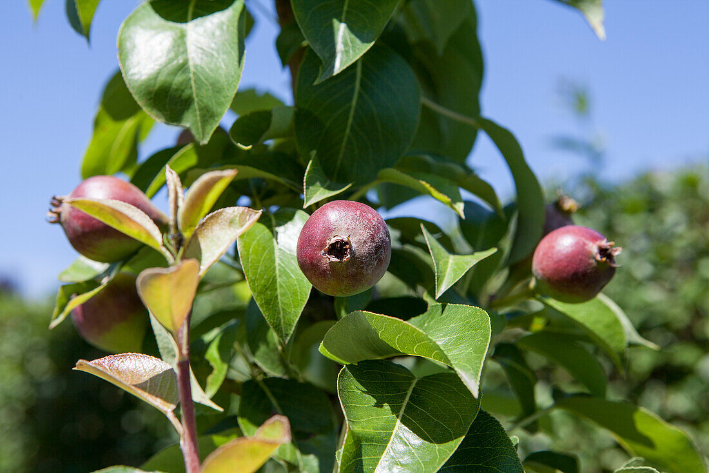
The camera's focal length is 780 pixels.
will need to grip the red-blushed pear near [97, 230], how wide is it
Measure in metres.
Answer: Around 0.040 metres
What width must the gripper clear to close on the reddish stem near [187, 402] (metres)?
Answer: Around 0.004 metres
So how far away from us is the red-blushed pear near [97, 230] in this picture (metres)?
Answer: Around 0.351 metres
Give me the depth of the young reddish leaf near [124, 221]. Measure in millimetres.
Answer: Around 281 millimetres
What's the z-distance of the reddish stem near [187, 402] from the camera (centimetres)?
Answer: Around 26.7 centimetres
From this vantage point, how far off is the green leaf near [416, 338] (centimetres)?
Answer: Around 27.7 centimetres
